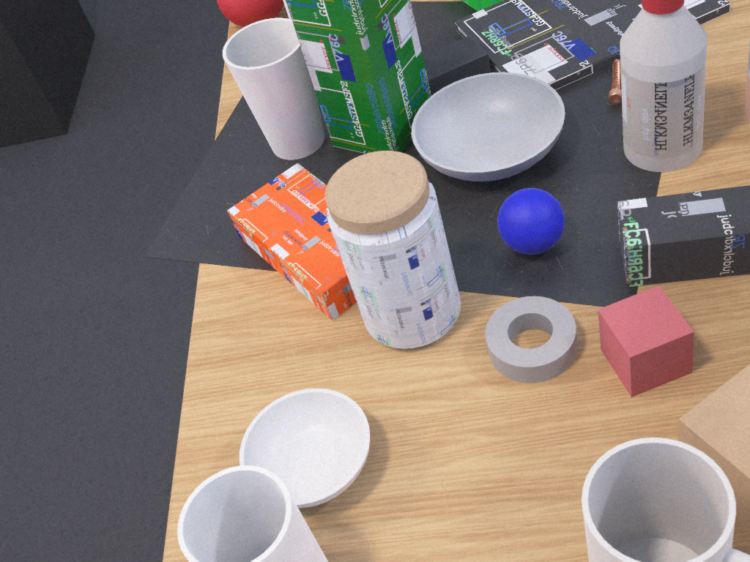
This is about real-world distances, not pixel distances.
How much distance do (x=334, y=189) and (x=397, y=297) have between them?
0.286 feet

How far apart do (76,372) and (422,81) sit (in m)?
1.373

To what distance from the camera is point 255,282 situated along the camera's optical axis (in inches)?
31.49

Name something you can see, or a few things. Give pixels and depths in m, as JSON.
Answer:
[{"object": "ball", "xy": [531, 221], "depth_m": 0.716}, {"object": "book", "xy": [562, 34], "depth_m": 0.916}]

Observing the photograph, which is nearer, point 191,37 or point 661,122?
point 661,122

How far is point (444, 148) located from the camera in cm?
84.8

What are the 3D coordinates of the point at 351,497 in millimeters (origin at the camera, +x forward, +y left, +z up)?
(645, 16, -145)

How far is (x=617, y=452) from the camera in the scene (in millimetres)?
501

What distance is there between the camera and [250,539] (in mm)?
613

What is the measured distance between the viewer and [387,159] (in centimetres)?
65.3

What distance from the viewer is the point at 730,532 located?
45.9cm

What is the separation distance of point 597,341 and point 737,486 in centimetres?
16.3

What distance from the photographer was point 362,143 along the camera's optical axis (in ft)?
2.844

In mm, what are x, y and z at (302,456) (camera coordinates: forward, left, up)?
(670, 50, -122)

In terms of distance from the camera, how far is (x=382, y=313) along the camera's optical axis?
68.4cm

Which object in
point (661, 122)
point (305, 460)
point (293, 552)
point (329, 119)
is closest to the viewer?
point (293, 552)

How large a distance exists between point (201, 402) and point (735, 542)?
38.3cm

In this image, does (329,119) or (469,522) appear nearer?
(469,522)
